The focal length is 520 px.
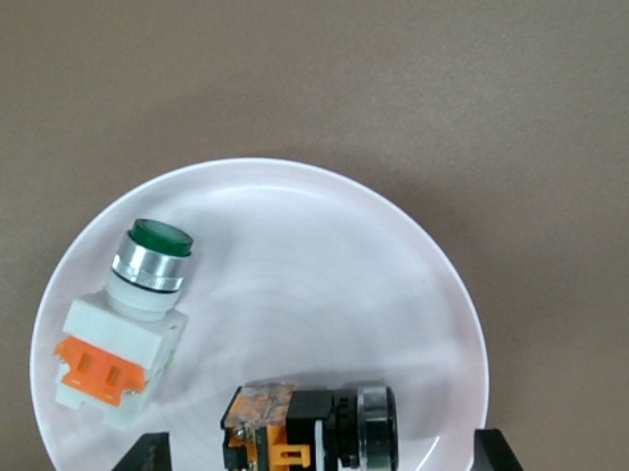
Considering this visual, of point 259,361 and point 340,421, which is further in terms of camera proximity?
point 259,361

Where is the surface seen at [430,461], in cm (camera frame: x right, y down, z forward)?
(5.0, 9.8, 21.6)

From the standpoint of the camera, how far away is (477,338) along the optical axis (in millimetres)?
199

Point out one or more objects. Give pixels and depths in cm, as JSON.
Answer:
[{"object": "whitish-grey square-bodied switch", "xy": [125, 327], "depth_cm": 19.7}, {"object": "orange switch", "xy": [308, 434], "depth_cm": 19.1}]

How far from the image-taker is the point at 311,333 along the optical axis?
0.221 m

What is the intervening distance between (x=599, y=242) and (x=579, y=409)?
0.075 m

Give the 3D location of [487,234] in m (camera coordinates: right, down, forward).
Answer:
(0.072, -0.001, 0.209)

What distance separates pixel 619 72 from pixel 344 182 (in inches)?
4.68

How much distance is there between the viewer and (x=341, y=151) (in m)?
0.211

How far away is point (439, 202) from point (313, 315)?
71mm

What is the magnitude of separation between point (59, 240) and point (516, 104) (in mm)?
199

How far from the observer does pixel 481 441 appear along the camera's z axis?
134mm

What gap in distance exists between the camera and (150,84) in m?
0.215

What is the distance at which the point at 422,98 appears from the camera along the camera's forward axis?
0.675 ft

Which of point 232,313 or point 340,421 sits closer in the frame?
point 340,421

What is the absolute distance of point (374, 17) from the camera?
0.203 meters

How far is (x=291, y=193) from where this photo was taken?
0.685ft
